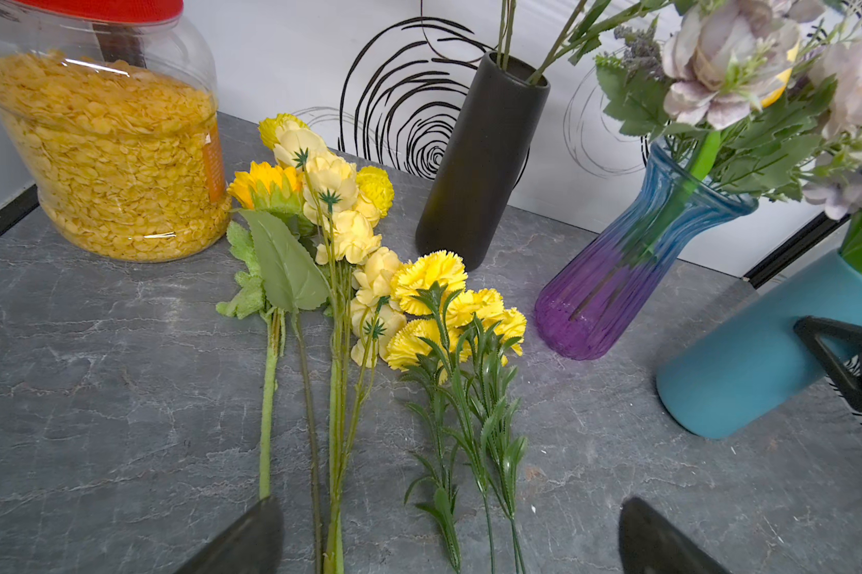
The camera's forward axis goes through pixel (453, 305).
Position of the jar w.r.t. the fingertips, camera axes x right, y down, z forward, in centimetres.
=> (-23.6, -19.5, 13.4)
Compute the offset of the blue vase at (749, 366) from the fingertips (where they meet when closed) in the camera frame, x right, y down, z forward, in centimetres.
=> (30.3, 0.0, 25.7)
